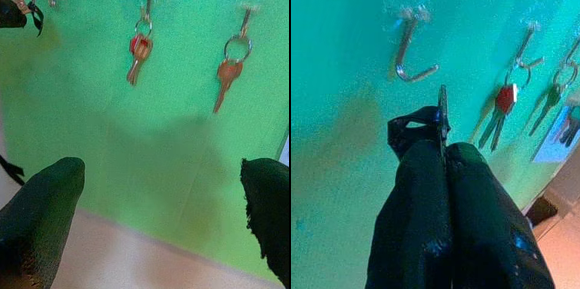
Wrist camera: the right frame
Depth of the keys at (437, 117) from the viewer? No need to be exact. about 109 millimeters
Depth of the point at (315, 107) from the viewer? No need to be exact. about 110 millimeters
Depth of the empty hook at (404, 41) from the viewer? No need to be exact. about 116 millimeters
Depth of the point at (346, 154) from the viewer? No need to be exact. about 136 millimeters
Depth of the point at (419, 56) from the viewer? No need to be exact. about 126 millimeters
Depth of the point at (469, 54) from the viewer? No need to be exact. about 151 millimeters
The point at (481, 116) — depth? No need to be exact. about 206 millimeters
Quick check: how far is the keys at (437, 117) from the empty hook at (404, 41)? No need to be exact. about 33 millimeters
